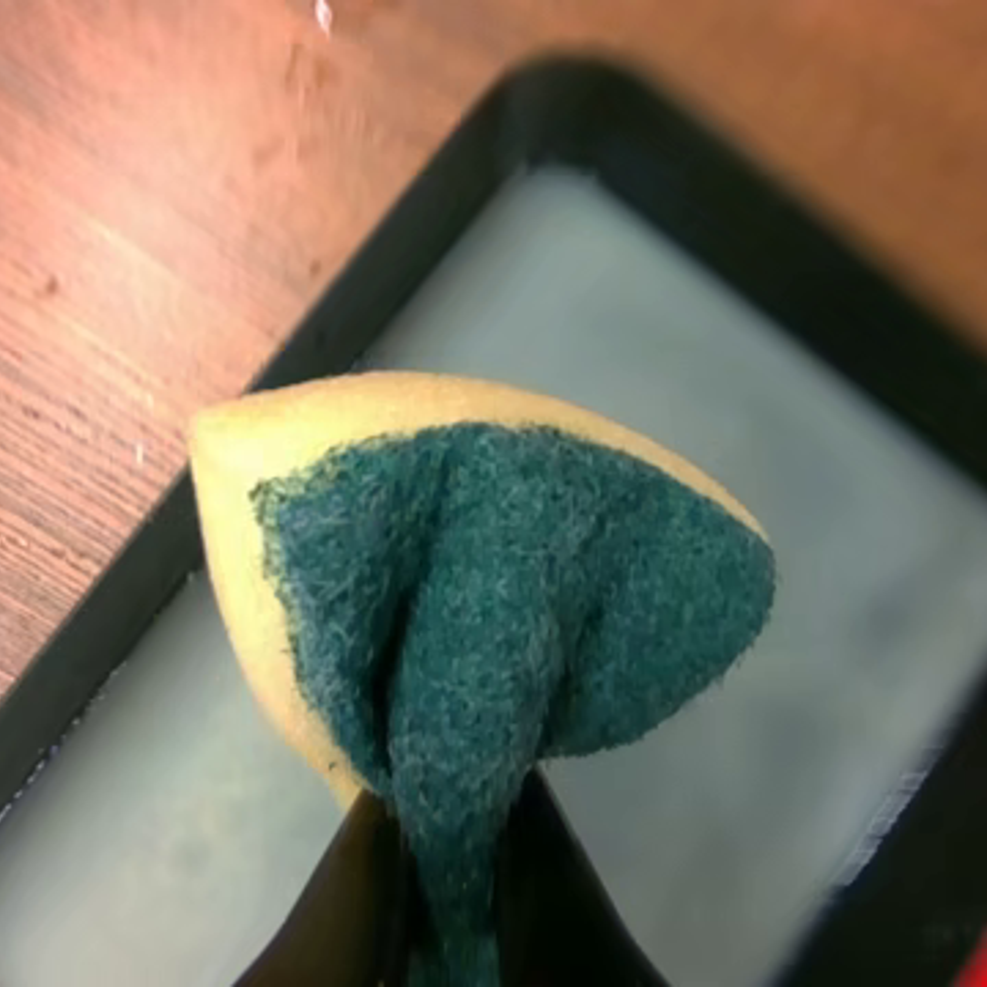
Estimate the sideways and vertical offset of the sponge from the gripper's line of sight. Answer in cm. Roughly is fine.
0 centimetres to the right; 3 centimetres up
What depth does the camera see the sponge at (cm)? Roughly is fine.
About 8 centimetres
